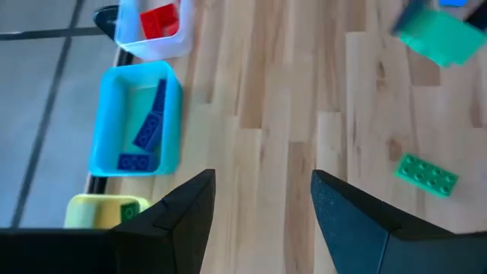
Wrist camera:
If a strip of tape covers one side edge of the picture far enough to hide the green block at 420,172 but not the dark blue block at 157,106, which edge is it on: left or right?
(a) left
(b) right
(b) right

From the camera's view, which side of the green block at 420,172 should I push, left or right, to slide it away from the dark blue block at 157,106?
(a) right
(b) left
(b) left

